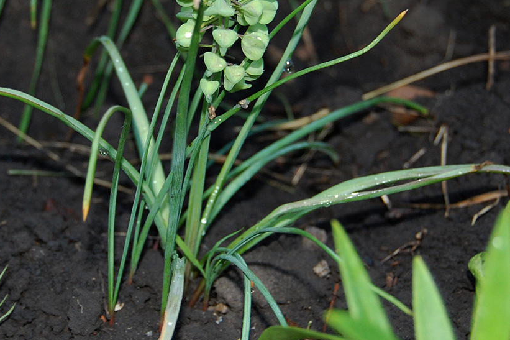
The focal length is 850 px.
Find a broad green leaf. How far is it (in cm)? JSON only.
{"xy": [358, 283], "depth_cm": 24.3}
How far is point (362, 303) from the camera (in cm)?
24.2
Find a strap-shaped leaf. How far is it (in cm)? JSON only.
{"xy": [492, 315], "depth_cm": 24.0}
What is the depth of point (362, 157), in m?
0.461
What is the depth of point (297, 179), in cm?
46.6
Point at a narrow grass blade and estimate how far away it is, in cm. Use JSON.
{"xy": [290, 45], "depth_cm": 35.2}
